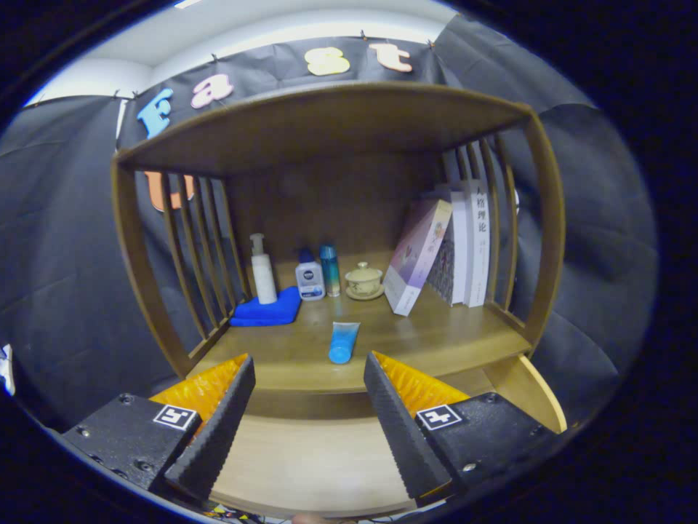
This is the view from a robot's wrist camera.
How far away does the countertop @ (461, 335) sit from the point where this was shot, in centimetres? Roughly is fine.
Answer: It's 33cm away.
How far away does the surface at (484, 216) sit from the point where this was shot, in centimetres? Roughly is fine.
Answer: It's 36cm away.
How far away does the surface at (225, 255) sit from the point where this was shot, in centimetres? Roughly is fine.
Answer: It's 46cm away.
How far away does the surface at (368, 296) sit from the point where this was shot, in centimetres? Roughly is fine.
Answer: It's 49cm away.
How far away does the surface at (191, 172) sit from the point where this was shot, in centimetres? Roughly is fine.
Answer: It's 35cm away.
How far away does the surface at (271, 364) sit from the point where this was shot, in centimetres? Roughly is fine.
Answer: It's 30cm away.
